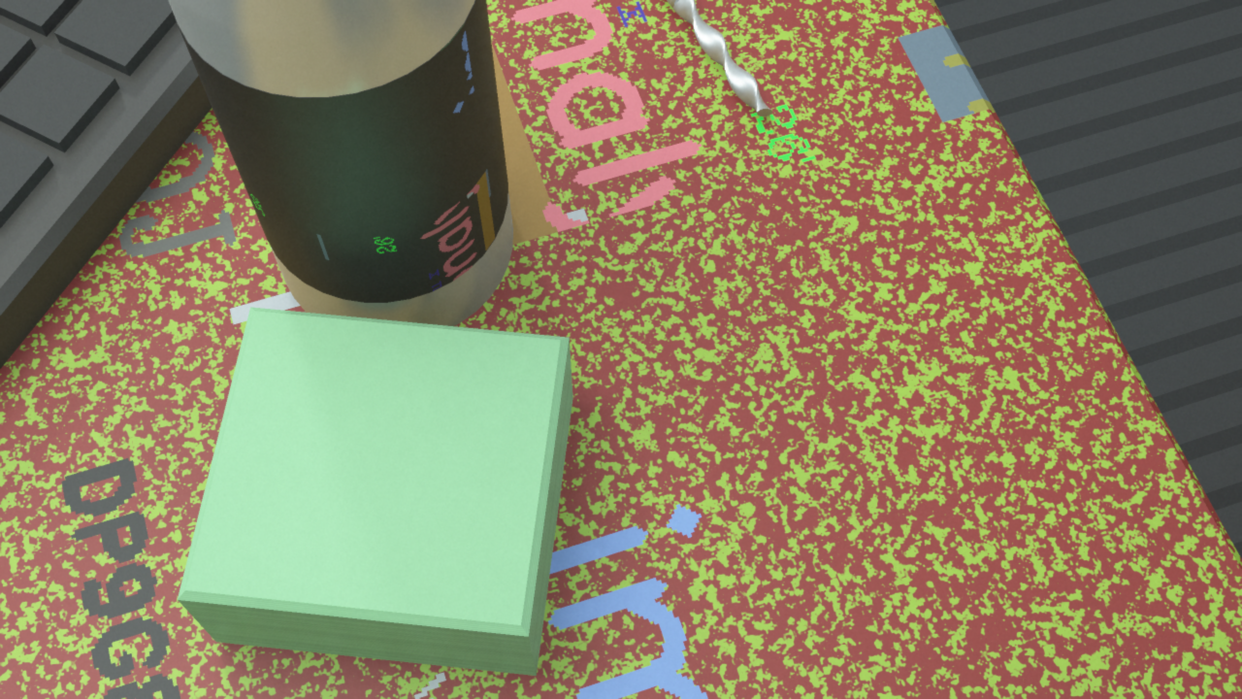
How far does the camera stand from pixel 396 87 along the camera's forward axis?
194 millimetres

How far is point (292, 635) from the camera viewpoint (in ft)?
0.725

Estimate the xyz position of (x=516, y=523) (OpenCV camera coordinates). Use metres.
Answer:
(-0.015, 0.026, 0.214)

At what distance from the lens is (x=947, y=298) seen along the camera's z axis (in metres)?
0.260

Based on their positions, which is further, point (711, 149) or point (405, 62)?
point (711, 149)

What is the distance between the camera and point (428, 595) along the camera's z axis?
0.685 ft

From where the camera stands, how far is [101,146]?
0.843 feet

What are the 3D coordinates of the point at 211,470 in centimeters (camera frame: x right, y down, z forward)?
(-6.2, 1.8, 21.8)

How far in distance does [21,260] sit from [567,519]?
0.337 feet

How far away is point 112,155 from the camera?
25.6cm

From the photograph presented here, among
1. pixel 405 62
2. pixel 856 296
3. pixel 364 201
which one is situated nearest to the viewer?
pixel 405 62

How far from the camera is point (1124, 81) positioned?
1064 mm

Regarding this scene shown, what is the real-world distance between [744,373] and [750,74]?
0.062m

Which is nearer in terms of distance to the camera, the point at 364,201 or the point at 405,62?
the point at 405,62

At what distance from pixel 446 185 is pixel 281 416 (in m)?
0.043

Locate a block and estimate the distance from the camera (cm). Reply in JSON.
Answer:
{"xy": [384, 491], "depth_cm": 21.6}

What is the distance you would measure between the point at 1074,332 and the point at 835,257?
44mm

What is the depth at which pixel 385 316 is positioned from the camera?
0.807ft
